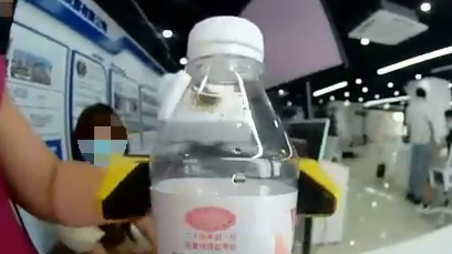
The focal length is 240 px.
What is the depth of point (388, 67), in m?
3.866
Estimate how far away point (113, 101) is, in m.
2.467
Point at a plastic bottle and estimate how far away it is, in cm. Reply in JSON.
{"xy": [224, 165], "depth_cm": 6.7}
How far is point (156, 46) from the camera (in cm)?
361.2
